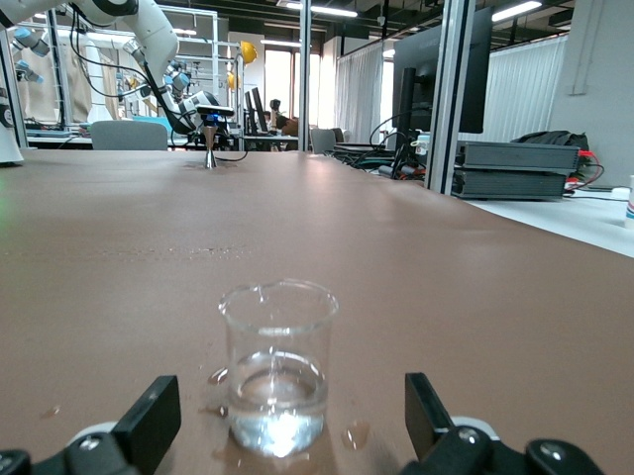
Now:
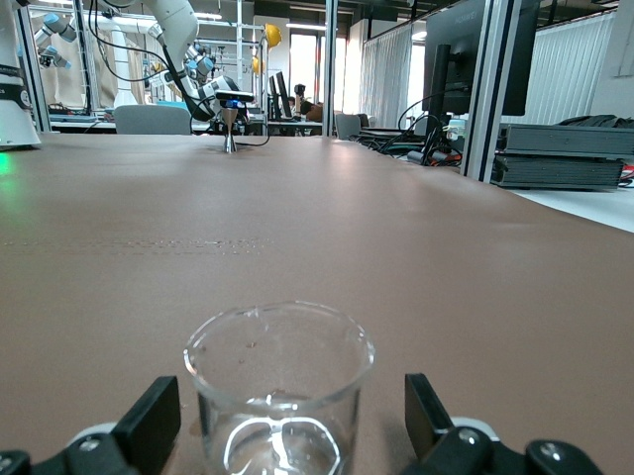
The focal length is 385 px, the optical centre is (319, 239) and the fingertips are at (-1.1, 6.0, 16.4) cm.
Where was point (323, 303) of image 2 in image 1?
[306, 280]
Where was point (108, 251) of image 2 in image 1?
[102, 260]
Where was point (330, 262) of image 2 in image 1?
[310, 264]
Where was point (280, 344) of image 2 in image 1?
[277, 310]
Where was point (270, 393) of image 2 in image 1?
[272, 345]
